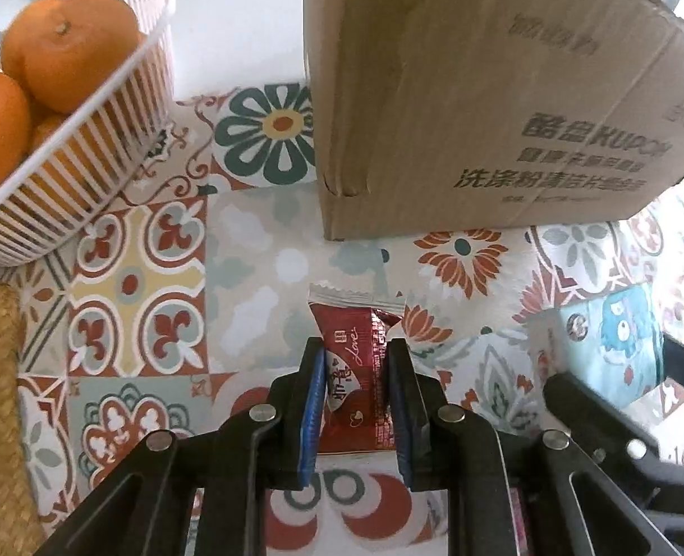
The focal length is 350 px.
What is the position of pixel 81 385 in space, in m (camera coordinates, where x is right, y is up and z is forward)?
(-0.142, -0.060, 0.141)

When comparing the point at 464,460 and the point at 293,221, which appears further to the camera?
the point at 293,221

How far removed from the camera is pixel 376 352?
0.113 meters

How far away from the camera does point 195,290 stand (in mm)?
164

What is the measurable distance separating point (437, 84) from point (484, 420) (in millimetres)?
88

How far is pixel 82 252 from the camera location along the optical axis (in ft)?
0.547

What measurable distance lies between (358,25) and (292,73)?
193mm

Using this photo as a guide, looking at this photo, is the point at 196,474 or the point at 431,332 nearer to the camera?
the point at 196,474

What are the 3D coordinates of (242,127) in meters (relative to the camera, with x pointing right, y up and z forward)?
(-0.066, 0.097, 0.202)

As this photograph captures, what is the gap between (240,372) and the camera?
153 millimetres

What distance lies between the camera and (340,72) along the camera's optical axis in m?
0.077

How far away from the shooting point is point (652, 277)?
18.4cm

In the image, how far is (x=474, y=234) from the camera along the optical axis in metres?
0.184

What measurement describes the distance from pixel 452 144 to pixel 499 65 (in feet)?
0.117

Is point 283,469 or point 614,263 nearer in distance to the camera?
point 283,469

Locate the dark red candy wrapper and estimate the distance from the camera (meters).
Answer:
(356, 374), 0.111 meters

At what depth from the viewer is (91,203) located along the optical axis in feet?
0.524

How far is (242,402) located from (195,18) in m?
0.359
